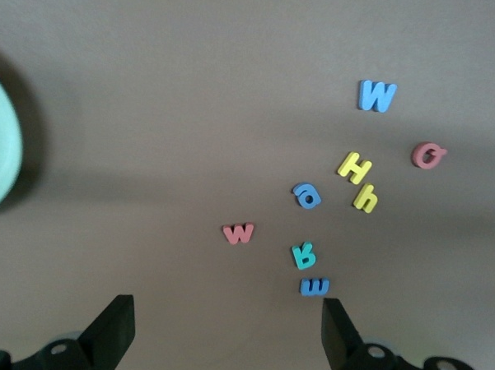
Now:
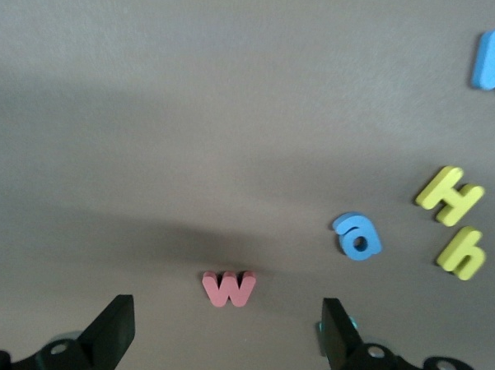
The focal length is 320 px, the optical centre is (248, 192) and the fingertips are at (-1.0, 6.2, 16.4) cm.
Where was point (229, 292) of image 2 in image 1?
[239, 235]
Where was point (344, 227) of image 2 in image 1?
[299, 191]
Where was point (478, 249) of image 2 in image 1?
[373, 195]
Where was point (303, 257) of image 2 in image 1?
[278, 210]
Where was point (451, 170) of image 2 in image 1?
[354, 154]
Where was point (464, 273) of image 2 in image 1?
[367, 209]
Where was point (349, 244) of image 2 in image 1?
[303, 200]
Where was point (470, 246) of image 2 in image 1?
[369, 193]
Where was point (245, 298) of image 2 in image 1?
[248, 237]
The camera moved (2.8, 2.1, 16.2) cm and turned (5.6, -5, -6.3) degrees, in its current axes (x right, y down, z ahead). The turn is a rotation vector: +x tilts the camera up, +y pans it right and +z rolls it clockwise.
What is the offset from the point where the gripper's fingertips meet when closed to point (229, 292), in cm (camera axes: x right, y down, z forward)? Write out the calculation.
In image 1: (239, 235)
Lens distortion: small
Corrected for the turn = (239, 235) rotated by (-5.6, 5, 6.3) degrees = (261, 268)
Disparity in x = 261 − 229 = 32 px
Pixels from centre = 261 − 248 = 13 px
Depth = (focal length × move right − pixels from centre × move ahead) / disparity = (320 × 2.8 − 13 × 16.2) / 32 = (896 − 210.6) / 32 = 685.4 / 32 = 21.4 cm
Right of the camera = (x − centre x) × depth / focal length = (229 − 248) × 21.4 / 320 = -1.3 cm
Down from the camera = (y − centre y) × depth / focal length = (292 − 192) × 21.4 / 320 = 6.7 cm
From the fingertips = (right, down, depth) − fingertips = (-1.3, 6.7, 21.4) − (-1.0, 6.2, 16.4) = (-0.3, 0.5, 5.0) cm
Would closing now pinch that exact spot? no
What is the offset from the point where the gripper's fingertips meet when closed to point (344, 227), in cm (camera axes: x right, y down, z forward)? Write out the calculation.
In image 1: (299, 191)
Lens distortion: small
Corrected for the turn = (299, 191) rotated by (-5.6, 5, 6.3) degrees = (326, 230)
Disparity in x = 326 − 344 = -18 px
Pixels from centre = 326 − 248 = 78 px
Depth = (focal length × move right − pixels from centre × move ahead) / disparity = (320 × 2.8 − 78 × 16.2) / (-18) = (896 − 1263.6) / (-18) = -367.6 / (-18) = 20.4 cm
Right of the camera = (x − centre x) × depth / focal length = (344 − 248) × 20.4 / 320 = 6.1 cm
Down from the camera = (y − centre y) × depth / focal length = (227 − 192) × 20.4 / 320 = 2.2 cm
From the fingertips = (right, down, depth) − fingertips = (6.1, 2.2, 20.4) − (-1.0, 6.2, 16.4) = (7.1, -4.0, 4.0) cm
Would closing now pinch that exact spot? no
